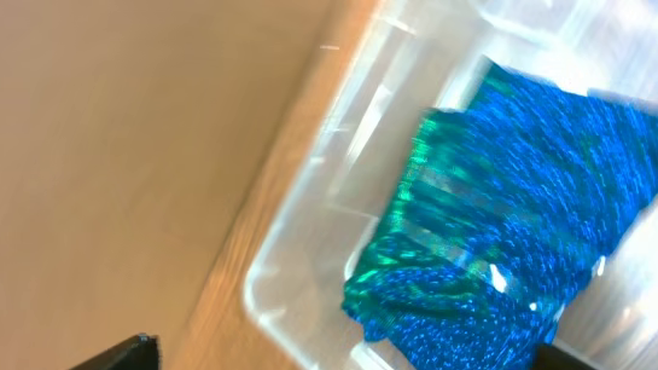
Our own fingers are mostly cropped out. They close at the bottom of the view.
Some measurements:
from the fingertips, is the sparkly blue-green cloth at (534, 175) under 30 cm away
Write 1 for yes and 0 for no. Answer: 1
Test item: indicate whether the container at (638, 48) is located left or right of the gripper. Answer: Right
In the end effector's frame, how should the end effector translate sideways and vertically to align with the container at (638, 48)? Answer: 0.224 m right; 0.059 m up
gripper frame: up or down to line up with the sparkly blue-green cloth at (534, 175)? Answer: Down
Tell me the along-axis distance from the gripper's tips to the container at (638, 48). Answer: 0.249 m
